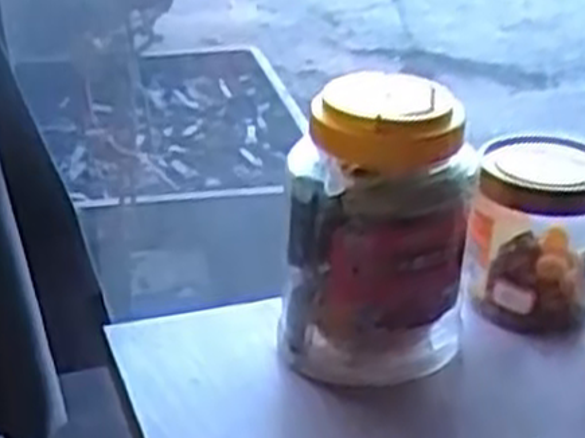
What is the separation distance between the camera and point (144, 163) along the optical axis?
1188 millimetres

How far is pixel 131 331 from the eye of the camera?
684mm

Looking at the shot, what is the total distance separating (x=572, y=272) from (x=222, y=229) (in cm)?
58.9

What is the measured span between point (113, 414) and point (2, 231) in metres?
0.31

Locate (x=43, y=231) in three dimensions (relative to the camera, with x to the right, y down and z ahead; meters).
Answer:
(-0.157, 0.008, 0.671)

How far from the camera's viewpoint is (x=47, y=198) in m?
0.65

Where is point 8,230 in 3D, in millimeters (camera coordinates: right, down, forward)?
(-167, 7, 627)

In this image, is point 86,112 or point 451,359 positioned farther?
point 86,112

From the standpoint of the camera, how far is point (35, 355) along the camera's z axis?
683mm

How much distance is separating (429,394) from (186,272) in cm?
65.0

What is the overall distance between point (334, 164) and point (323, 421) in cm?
14.9

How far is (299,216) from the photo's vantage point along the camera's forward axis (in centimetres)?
62.4

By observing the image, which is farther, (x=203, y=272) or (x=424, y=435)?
(x=203, y=272)

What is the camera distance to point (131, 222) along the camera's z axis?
120.7 centimetres

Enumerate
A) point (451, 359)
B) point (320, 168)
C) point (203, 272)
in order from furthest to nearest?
point (203, 272) → point (451, 359) → point (320, 168)

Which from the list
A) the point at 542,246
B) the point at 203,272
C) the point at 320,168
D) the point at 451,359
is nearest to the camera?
the point at 320,168

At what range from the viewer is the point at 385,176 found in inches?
23.91

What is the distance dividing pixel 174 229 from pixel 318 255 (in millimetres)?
626

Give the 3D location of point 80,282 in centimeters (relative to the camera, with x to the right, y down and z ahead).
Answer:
(-14.3, 4.3, 72.0)

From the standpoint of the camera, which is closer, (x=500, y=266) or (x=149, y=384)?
(x=149, y=384)

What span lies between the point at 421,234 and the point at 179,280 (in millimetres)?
706

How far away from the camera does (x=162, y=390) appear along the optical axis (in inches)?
24.80

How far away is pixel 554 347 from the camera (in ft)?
2.32
